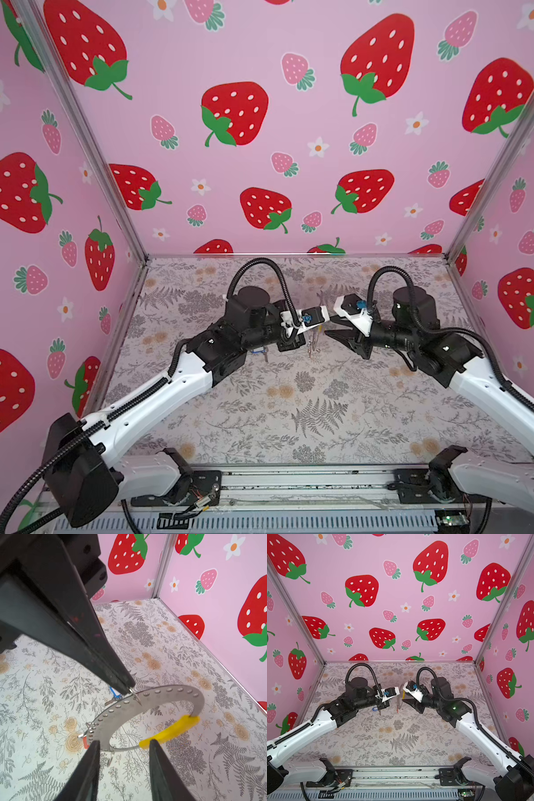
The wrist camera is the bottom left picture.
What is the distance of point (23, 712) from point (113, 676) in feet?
1.213

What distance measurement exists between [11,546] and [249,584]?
602mm

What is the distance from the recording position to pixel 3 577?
0.195ft

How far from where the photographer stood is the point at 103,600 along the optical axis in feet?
2.411

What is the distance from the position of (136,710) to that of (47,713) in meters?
0.331

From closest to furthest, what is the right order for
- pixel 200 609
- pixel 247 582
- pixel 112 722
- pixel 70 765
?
pixel 112 722 < pixel 70 765 < pixel 247 582 < pixel 200 609

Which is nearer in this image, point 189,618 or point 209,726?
point 209,726

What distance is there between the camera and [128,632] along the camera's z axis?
0.585 metres

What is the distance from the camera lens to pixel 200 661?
56.0 cm

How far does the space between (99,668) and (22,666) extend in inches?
17.52

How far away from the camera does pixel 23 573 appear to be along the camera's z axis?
0.209 feet

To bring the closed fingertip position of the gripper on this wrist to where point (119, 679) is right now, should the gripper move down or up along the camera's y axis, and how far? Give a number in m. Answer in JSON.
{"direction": "up", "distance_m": 0.042}

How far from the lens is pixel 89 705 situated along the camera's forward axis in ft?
1.259

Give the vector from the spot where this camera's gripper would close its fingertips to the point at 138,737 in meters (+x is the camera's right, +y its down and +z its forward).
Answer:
(0.018, 0.108, 0.266)

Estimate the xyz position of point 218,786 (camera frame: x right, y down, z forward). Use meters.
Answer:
(0.180, 0.237, 0.336)

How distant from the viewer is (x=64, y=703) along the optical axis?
1.225 feet

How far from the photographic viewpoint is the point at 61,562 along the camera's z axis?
2.56 inches

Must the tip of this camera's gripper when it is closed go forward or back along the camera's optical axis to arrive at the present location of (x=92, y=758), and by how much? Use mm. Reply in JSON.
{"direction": "back", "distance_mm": 18}

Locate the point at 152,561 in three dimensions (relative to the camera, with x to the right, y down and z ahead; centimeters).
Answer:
(8.8, -47.1, 70.4)

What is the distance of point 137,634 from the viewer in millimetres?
588

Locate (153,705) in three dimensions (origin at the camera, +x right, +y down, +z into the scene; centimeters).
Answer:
(1.3, 2.5, 10.7)

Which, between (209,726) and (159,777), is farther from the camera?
(209,726)

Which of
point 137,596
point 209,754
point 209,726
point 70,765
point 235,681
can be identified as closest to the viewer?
point 70,765

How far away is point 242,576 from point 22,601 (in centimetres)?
61.5

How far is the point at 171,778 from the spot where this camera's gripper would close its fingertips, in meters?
0.037

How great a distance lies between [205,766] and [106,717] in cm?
35.4
